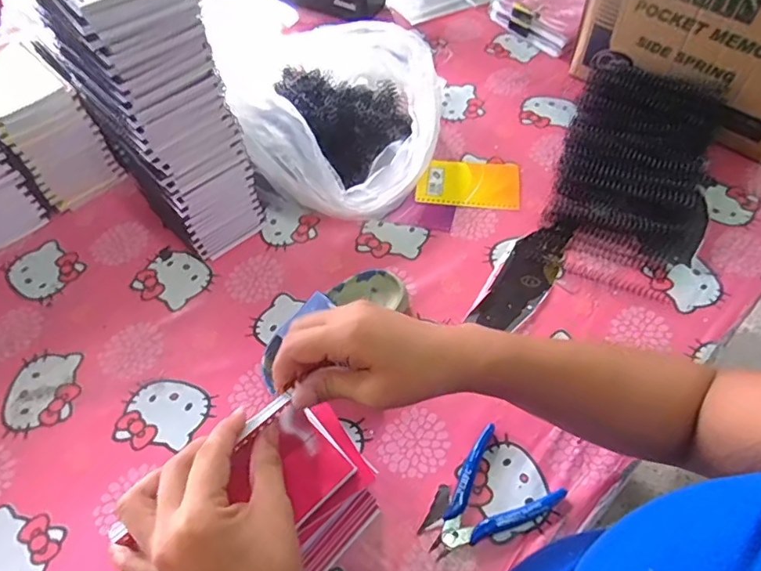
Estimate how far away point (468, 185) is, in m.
0.66
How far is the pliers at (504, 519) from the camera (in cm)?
45.4
